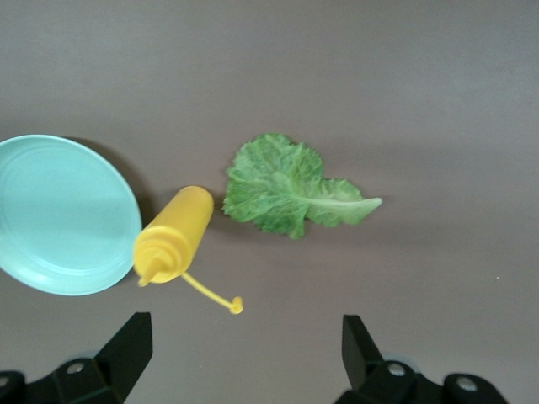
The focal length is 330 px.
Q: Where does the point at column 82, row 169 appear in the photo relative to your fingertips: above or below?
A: above
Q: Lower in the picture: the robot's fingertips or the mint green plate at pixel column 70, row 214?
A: the robot's fingertips
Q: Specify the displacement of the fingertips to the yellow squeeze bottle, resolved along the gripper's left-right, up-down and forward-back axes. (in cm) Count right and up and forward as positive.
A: -6.9, 1.8, 9.0
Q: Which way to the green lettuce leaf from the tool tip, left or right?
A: right
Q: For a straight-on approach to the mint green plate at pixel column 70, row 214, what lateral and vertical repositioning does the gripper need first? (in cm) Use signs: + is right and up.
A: -23.1, 2.0
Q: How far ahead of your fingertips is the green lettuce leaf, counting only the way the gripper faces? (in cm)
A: 21.3
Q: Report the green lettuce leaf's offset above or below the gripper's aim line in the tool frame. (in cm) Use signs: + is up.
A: 5.2
